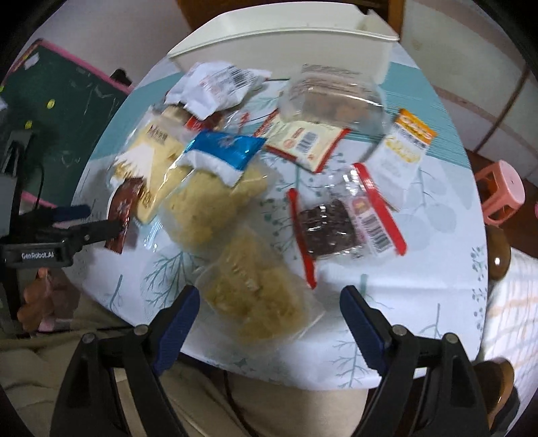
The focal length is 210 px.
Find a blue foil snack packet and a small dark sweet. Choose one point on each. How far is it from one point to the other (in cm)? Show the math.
Blue foil snack packet: at (225, 155), depth ~ 14.7 cm
Small dark sweet: at (328, 229), depth ~ 14.2 cm
Offset across the image ~ 9.4 cm
Depth offset = 14.7 - 14.2 = 0.5 cm
Distance = sqrt(offset across the image**2 + depth offset**2) = sqrt(9.4**2 + 0.5**2) = 9.4 cm
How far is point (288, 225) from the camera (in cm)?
16.6
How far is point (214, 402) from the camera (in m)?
0.137
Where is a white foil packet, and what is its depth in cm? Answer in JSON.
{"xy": [212, 87], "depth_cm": 15.9}
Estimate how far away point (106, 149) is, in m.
0.281
